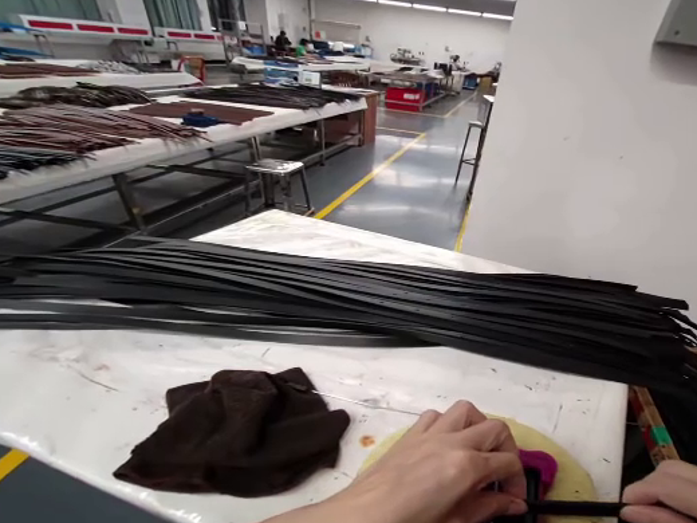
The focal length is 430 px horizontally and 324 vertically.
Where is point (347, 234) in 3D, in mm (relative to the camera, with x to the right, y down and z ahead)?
(3, -65, 831)

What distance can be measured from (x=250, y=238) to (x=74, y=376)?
0.38 meters

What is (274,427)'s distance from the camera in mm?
398

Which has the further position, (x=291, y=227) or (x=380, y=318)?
(x=291, y=227)

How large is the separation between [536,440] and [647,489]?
0.459ft

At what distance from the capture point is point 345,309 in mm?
575

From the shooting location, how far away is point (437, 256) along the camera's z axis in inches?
30.00

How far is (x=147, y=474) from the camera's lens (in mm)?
379

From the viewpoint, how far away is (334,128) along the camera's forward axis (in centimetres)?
493.4

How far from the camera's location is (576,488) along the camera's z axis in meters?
0.29

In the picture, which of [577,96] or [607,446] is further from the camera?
[577,96]

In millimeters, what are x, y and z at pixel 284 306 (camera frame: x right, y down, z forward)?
(-78, 79, 588)

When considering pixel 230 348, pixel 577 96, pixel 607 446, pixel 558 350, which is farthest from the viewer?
pixel 577 96

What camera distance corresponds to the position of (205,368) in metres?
0.51

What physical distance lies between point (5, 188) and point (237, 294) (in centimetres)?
173.0

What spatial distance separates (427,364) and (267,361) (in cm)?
18.2

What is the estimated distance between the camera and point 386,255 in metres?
0.78

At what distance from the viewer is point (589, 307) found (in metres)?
0.55

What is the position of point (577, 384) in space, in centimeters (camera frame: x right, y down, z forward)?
(26.9, 19.5, 45.5)

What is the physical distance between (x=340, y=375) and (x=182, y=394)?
0.15 meters

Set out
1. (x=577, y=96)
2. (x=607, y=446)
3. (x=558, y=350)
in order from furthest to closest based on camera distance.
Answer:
(x=577, y=96) → (x=558, y=350) → (x=607, y=446)

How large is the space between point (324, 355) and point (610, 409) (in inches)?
13.31
